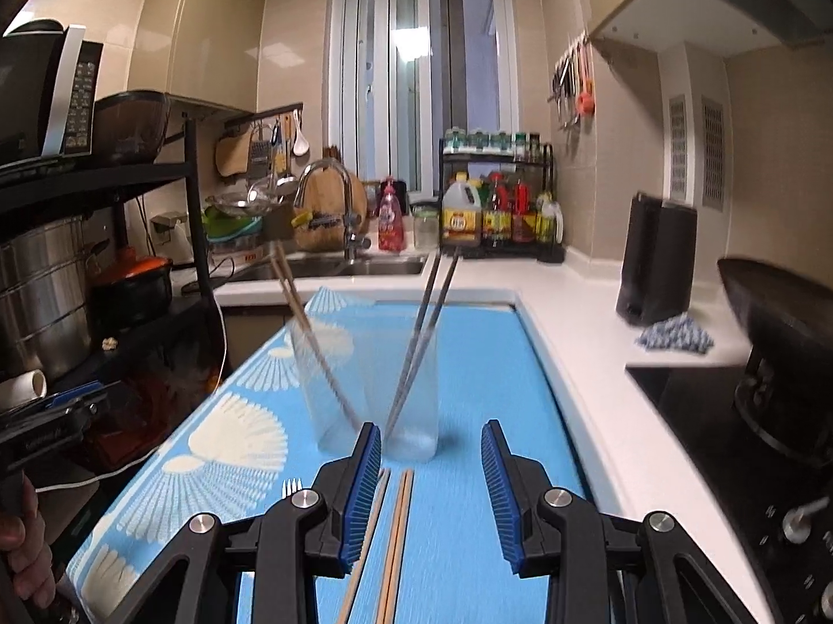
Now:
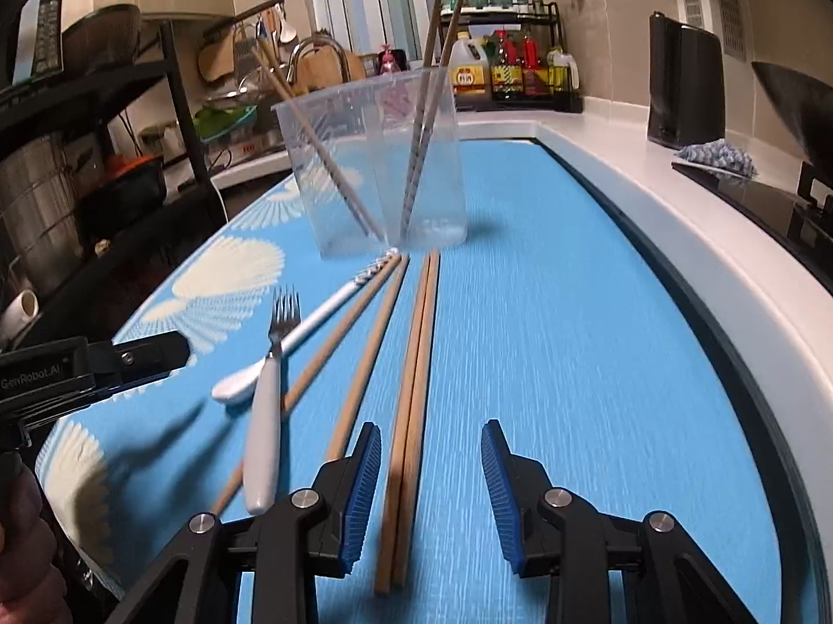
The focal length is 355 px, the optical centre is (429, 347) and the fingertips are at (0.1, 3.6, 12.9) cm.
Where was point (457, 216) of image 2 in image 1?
[431, 426]
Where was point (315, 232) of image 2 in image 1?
[311, 415]
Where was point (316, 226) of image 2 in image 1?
[311, 408]
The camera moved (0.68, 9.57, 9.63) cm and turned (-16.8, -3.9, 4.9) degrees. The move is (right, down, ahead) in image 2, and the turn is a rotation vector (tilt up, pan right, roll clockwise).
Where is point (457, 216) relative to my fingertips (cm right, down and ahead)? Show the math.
Same point in image 1: (431, 426)
Lens distortion: too large to triangulate
Depth by eye ≈ 28.3 cm
Right of the camera ≈ 2.3 cm
Down from the camera ≈ -11.0 cm
From the fingertips = (right, down, depth) - fingertips = (2.3, -11.0, 28.3) - (0.1, 3.6, 12.9) = (2.2, -14.6, 15.4) cm
Would closing now pinch that exact spot? no
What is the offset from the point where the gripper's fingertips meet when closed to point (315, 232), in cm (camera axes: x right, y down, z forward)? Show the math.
Same point in image 1: (311, 415)
Lens distortion: too large to triangulate
Depth by eye ≈ 30.8 cm
Right of the camera ≈ -10.7 cm
Down from the camera ≈ -10.7 cm
From the fingertips = (right, down, depth) - fingertips = (-10.7, -10.7, 30.8) - (0.1, 3.6, 12.9) = (-10.8, -14.3, 17.9) cm
Would closing now pinch that exact spot? no
